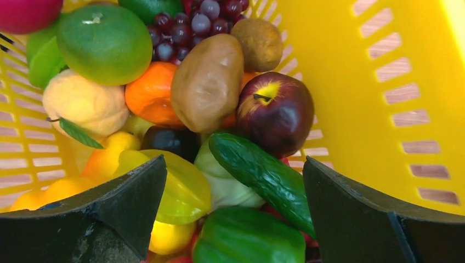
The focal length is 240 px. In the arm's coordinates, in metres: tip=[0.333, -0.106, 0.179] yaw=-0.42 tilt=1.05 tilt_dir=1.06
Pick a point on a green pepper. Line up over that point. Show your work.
Green pepper: pixel (244, 236)
Where the gripper would land: (225, 162)
Gap right in the image ≈ 0.015 m
Gap up in the image ≈ -0.055 m
Image right, in the arm's axes = (cos(yaw), sin(yaw)) = (cos(-0.42), sin(-0.42)) = (0.913, -0.408)
Image up, in the arm's axes = (-sin(yaw), cos(yaw)) = (0.408, 0.913)
Move = gap right * image right + gap up * image up = 0.015 * (0.913, -0.408) + (-0.055) * (0.408, 0.913) = (-0.009, -0.056) m
Goal = tip + move = (0.333, -0.106) + (-0.009, -0.056) = (0.324, -0.162) m
Length of the move = sqrt((-0.009)^2 + (-0.056)^2) = 0.057 m
Lined up already (within 0.02 m)? 0.057 >= 0.02, so no
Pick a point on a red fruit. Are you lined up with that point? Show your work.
Red fruit: pixel (28, 16)
Where the gripper would land: (225, 162)
Gap right in the image ≈ -0.166 m
Gap up in the image ≈ 0.119 m
Image right, in the arm's axes = (cos(yaw), sin(yaw)) = (cos(-0.42), sin(-0.42)) = (0.913, -0.408)
Image up, in the arm's axes = (-sin(yaw), cos(yaw)) = (0.408, 0.913)
Move = gap right * image right + gap up * image up = -0.166 * (0.913, -0.408) + 0.119 * (0.408, 0.913) = (-0.103, 0.176) m
Goal = tip + move = (0.333, -0.106) + (-0.103, 0.176) = (0.230, 0.070) m
Length of the move = sqrt((-0.103)^2 + 0.176^2) = 0.204 m
Lined up (within 0.02 m)? 0.204 >= 0.02, so no
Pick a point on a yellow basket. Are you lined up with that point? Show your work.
Yellow basket: pixel (373, 55)
Where the gripper would land: (225, 162)
Gap right in the image ≈ 0.087 m
Gap up in the image ≈ 0.071 m
Image right, in the arm's axes = (cos(yaw), sin(yaw)) = (cos(-0.42), sin(-0.42)) = (0.913, -0.408)
Image up, in the arm's axes = (-sin(yaw), cos(yaw)) = (0.408, 0.913)
Move = gap right * image right + gap up * image up = 0.087 * (0.913, -0.408) + 0.071 * (0.408, 0.913) = (0.108, 0.029) m
Goal = tip + move = (0.333, -0.106) + (0.108, 0.029) = (0.441, -0.077) m
Length of the move = sqrt(0.108^2 + 0.029^2) = 0.112 m
Lined up (within 0.02 m)? 0.112 >= 0.02, so no
